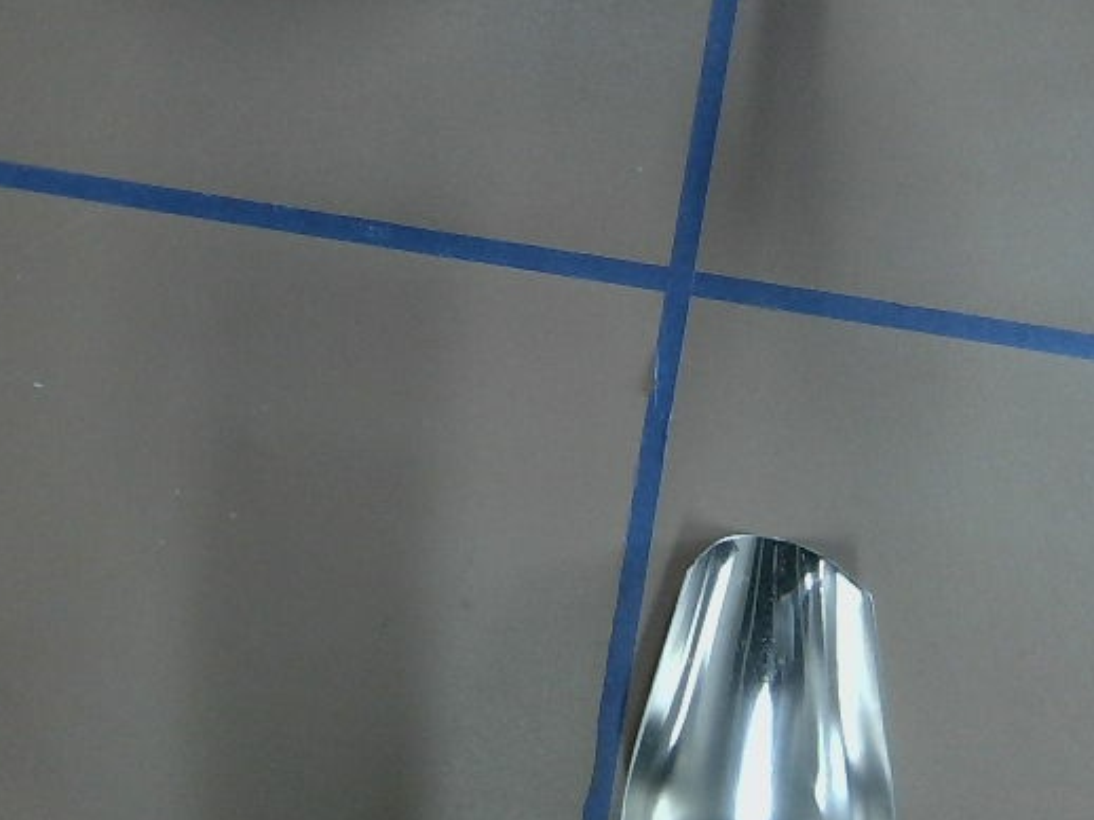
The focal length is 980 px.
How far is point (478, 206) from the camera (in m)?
0.39
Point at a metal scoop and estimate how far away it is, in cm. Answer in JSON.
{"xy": [759, 770], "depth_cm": 36.5}
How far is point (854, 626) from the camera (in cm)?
37.7
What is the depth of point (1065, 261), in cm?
39.3
